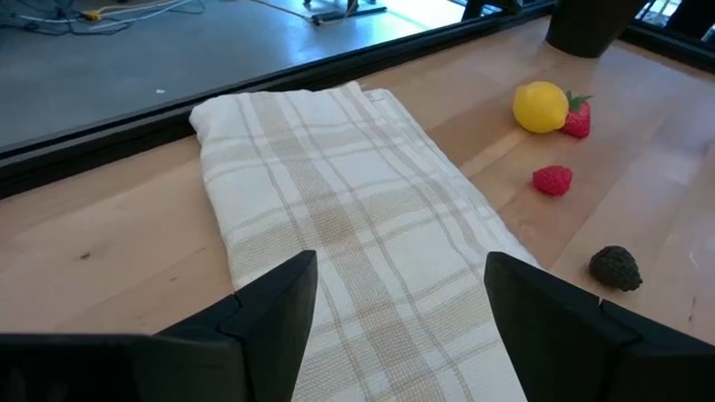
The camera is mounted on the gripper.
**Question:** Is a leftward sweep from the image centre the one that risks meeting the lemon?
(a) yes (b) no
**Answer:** b

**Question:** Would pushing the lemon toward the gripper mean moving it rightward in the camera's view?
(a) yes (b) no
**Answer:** b

